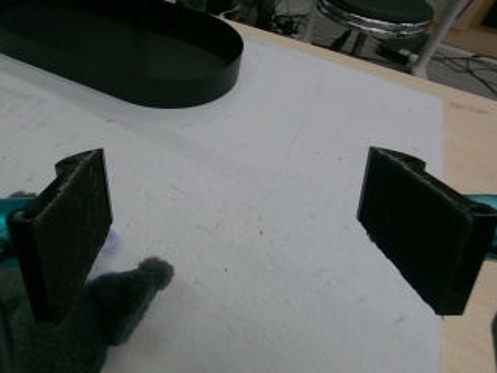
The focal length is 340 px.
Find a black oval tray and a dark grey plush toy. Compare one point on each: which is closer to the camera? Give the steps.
Black oval tray: pixel (149, 50), depth ~ 37.1 cm
Dark grey plush toy: pixel (64, 347), depth ~ 12.9 cm
Comparison: 12.9 < 37.1
Answer: dark grey plush toy
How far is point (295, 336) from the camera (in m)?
0.180
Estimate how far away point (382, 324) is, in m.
0.189
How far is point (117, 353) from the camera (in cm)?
16.6
